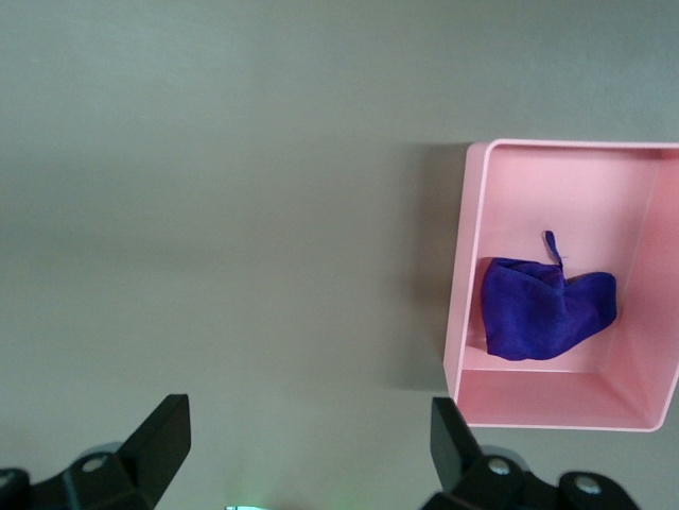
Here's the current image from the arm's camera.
Please report the distance between the lens and the point at (323, 306).
A: 887 millimetres B: 2407 millimetres C: 538 millimetres D: 1461 millimetres
C: 538 millimetres

does the camera sit more than 800 millimetres from the point at (234, 353)
A: No B: Yes
A: No

What's the depth to the point at (176, 199)?
A: 4364 millimetres B: 2113 millimetres C: 1023 millimetres D: 495 millimetres
D: 495 millimetres

If I'm looking through this camera, how far away is the point at (286, 336)?
A: 555 millimetres B: 324 millimetres
A: 555 millimetres

how far away is the point at (117, 39) from the camera in this shot
A: 230 millimetres B: 846 millimetres C: 1623 millimetres D: 441 millimetres
D: 441 millimetres

How far is it from the point at (639, 240) over to the point at (234, 353)?
A: 853 millimetres B: 539 millimetres
B: 539 millimetres

